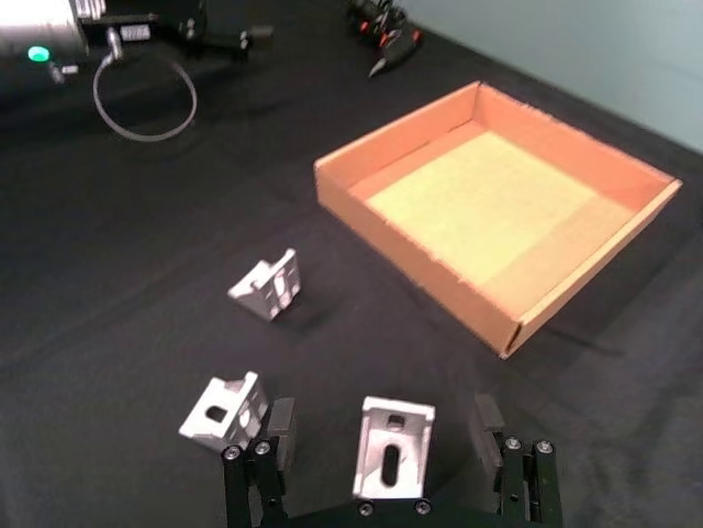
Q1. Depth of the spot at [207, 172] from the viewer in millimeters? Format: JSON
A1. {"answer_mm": 398}

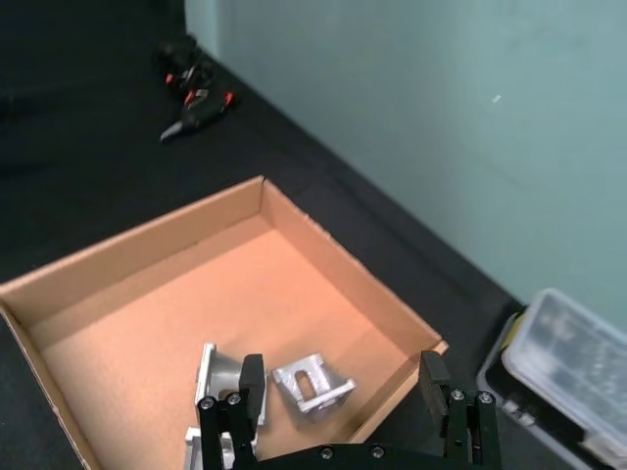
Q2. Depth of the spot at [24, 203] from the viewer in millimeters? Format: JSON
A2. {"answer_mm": 315}

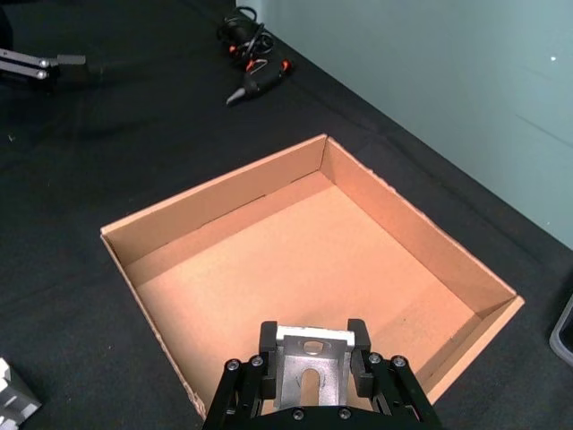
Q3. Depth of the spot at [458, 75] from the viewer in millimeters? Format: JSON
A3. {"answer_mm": 603}

